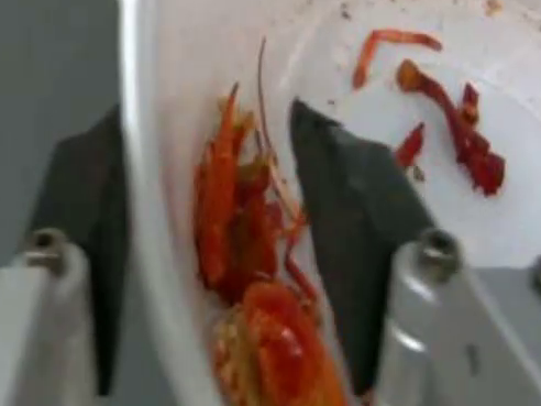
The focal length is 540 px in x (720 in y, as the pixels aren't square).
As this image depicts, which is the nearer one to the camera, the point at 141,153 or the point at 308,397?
the point at 141,153

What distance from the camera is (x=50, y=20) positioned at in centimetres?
20.8

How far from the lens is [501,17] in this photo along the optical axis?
23.3cm

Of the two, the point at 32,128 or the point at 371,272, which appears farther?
the point at 32,128

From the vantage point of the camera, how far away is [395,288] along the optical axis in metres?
0.090

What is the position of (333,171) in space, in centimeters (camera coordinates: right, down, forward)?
(1.2, -0.5, 10.8)

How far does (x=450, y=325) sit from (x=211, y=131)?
12.0cm

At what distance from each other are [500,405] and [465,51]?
0.174 meters

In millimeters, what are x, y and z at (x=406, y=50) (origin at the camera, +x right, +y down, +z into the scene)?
(54, -47, 225)

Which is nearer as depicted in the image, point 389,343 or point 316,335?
point 389,343

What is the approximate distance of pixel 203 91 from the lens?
0.595 feet

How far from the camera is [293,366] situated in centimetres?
15.8

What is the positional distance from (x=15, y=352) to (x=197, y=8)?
0.116m

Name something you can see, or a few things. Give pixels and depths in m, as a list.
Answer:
- red scraps [264,293]: 0.164 m

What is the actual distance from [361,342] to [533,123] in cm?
15.8

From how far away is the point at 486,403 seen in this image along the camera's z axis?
7.8 centimetres

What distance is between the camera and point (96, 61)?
8.15 inches

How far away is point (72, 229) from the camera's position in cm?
8.5
